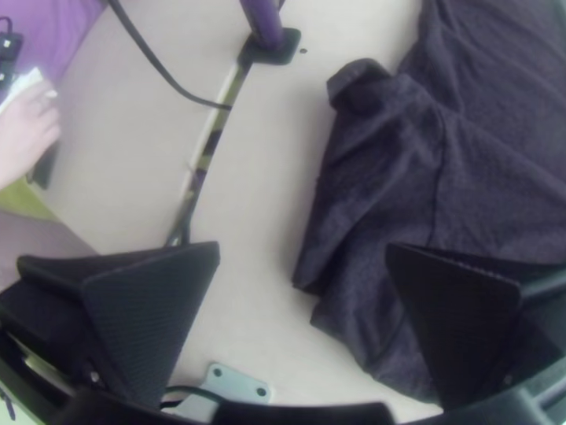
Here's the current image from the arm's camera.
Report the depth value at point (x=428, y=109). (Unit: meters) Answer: Around 0.154 meters.
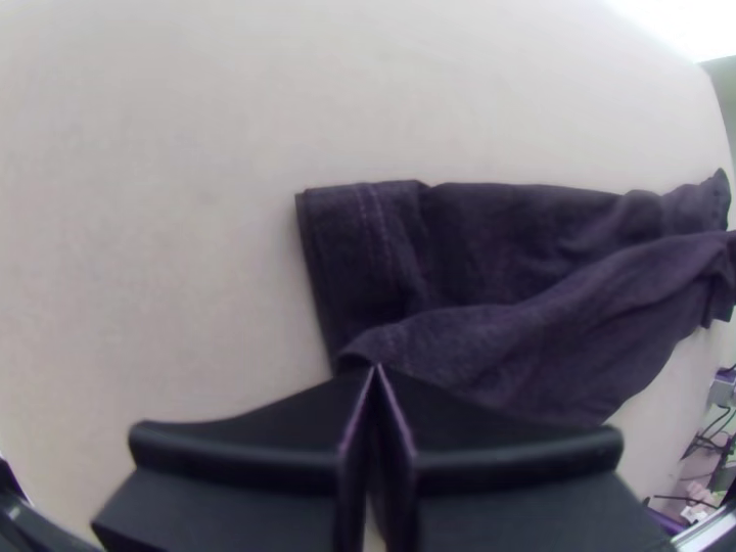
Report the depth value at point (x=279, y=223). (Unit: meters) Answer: Around 0.145 meters.
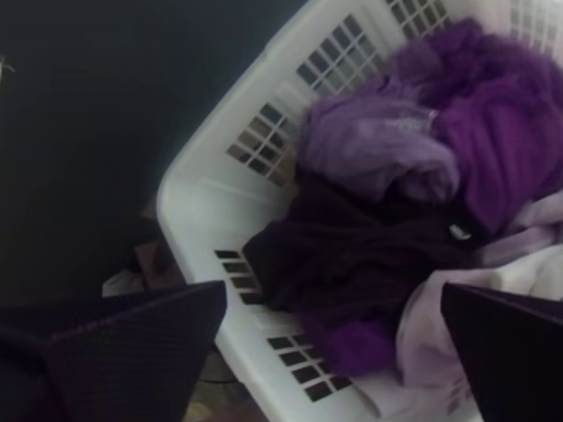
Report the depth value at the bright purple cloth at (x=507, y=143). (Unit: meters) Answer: Around 0.286 meters.
